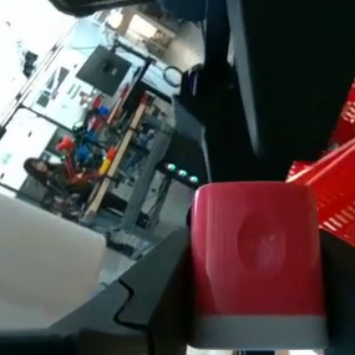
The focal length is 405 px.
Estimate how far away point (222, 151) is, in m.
0.161
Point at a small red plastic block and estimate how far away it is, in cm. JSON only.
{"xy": [254, 262], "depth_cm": 8.6}
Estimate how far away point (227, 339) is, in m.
0.082
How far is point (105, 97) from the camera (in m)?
3.397
